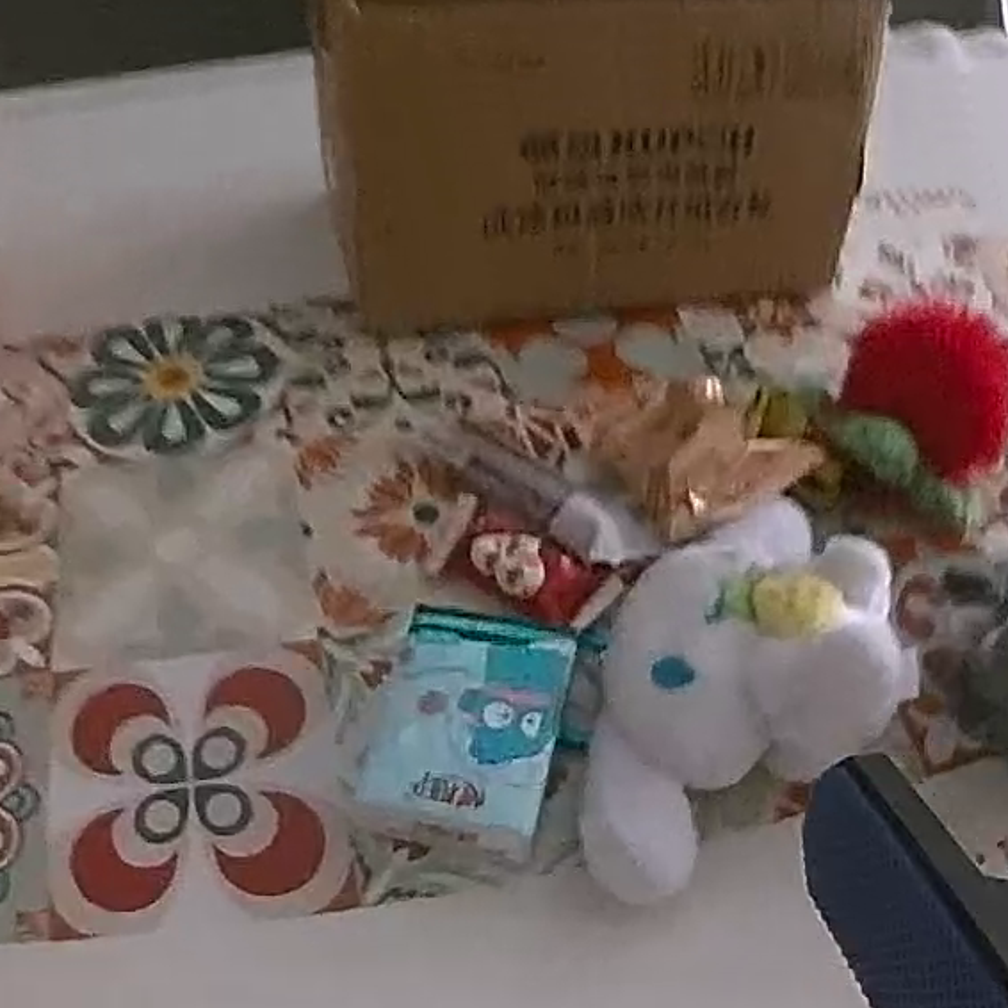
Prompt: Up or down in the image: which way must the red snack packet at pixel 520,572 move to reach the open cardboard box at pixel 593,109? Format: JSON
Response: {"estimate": "up"}

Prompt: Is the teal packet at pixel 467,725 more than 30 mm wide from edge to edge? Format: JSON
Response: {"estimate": true}

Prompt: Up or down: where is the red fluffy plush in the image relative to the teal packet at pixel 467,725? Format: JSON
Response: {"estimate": "up"}

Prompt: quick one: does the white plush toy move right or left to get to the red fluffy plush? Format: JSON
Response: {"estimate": "right"}

